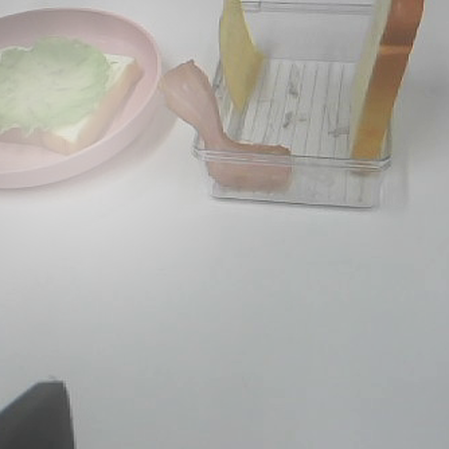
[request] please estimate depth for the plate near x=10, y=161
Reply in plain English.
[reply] About 50.7 centimeters.
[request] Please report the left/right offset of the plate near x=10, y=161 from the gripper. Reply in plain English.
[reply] Around 18.2 centimeters to the left.
